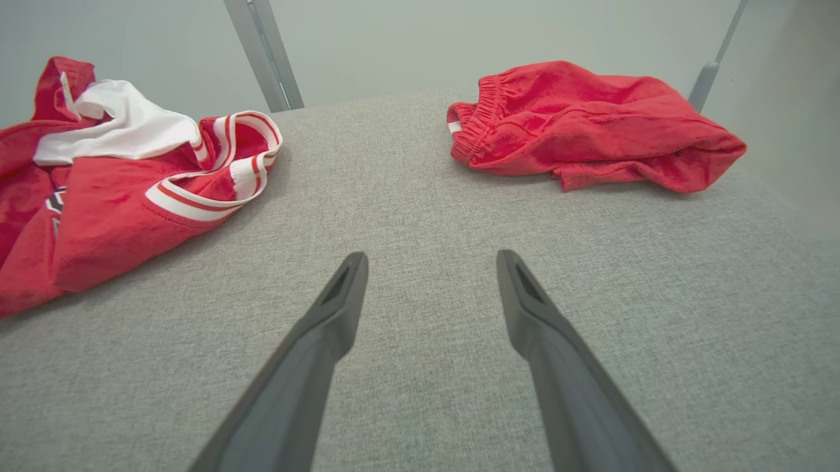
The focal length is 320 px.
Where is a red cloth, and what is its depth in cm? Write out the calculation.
Location: (573, 123)
Opposite edges: (451, 105), (737, 158)
Size in pixels = sqrt((737 - 451)^2 + (158 - 105)^2) = 291 px
True size: about 21.0 cm
Distance from the camera = focal length * true size / size in pixels = 320 * 21.0 / 291 = 23.1 cm
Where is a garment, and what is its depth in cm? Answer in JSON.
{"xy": [126, 177], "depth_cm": 20.2}
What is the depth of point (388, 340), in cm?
16.9
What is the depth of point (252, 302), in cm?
18.9
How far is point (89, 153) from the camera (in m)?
0.207
